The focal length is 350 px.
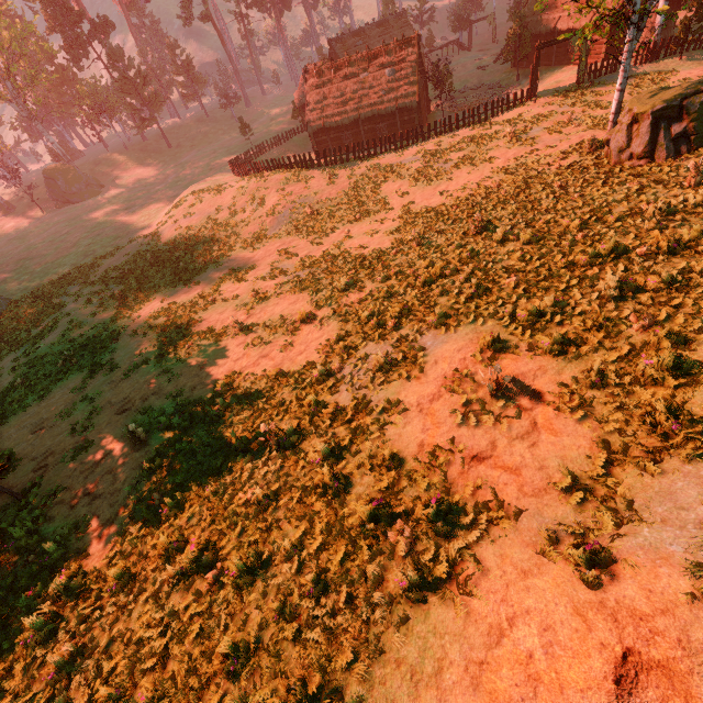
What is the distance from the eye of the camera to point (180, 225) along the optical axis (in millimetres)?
29484

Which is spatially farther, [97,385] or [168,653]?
[97,385]

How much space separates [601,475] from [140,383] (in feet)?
51.9

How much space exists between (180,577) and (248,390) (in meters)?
5.97

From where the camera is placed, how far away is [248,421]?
10250 mm

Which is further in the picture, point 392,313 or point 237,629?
point 392,313

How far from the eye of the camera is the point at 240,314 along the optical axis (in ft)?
55.3

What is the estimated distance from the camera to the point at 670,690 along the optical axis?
3.19m

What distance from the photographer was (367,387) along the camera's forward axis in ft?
30.1

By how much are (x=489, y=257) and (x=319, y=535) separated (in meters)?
10.3

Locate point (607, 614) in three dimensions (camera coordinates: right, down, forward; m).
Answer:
(2.74, 2.81, 3.76)

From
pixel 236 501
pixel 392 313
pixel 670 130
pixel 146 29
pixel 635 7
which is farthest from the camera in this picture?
pixel 146 29

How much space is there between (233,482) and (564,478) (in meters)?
6.74

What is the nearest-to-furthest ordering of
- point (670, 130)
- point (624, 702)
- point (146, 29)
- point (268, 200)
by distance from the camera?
point (624, 702)
point (670, 130)
point (268, 200)
point (146, 29)

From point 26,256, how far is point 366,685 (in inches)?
1964

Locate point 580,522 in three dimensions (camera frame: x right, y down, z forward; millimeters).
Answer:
(3197, 2384, 4906)

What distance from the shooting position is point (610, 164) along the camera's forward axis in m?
15.4

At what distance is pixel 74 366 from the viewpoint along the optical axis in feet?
58.9

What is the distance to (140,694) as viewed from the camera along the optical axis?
540 centimetres

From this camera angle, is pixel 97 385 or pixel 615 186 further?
pixel 97 385

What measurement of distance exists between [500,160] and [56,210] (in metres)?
61.9

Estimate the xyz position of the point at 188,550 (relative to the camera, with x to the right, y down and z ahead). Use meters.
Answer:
(-3.12, 3.82, 6.73)

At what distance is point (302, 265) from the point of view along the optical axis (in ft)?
63.4
